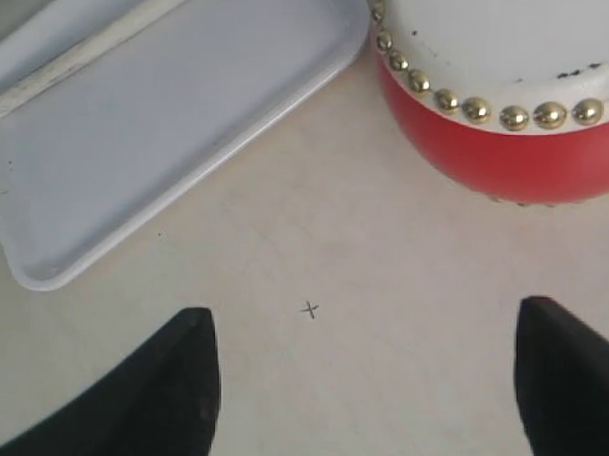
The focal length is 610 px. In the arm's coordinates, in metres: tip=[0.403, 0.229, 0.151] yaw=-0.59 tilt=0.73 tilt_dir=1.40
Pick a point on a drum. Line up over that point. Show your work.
Drum: pixel (553, 38)
Where the gripper would land: (479, 360)
Gap right in the picture ≈ 0.041 m
Gap up in the picture ≈ 0.099 m
Picture right, in the arm's axes = (cos(yaw), sin(yaw)) = (cos(-0.59), sin(-0.59)) = (0.831, -0.556)
Picture up, in the arm's axes = (-sin(yaw), cos(yaw)) = (0.556, 0.831)
Move = gap right × picture right + gap up × picture up = 0.041 × (0.831, -0.556) + 0.099 × (0.556, 0.831) = (0.089, 0.059) m
New position = tip + move = (0.403, 0.229) + (0.089, 0.059) = (0.492, 0.288) m
Distance to move = √(0.089² + 0.059²) = 0.107 m
Lined up before moving (within 0.02 m)? 0.107 ≥ 0.02, so no
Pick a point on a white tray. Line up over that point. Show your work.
White tray: pixel (100, 151)
Where the gripper would land: (479, 360)
Gap right in the picture ≈ -0.227 m
Gap up in the picture ≈ 0.121 m
Picture right, in the arm's axes = (cos(yaw), sin(yaw)) = (cos(-0.59), sin(-0.59)) = (0.831, -0.556)
Picture up, in the arm's axes = (-sin(yaw), cos(yaw)) = (0.556, 0.831)
Move = gap right × picture right + gap up × picture up = -0.227 × (0.831, -0.556) + 0.121 × (0.556, 0.831) = (-0.121, 0.227) m
New position = tip + move = (0.403, 0.229) + (-0.121, 0.227) = (0.282, 0.456) m
Distance to move = √((-0.121)² + 0.227²) = 0.257 m
Lined up before moving (within 0.02 m)? 0.257 ≥ 0.02, so no
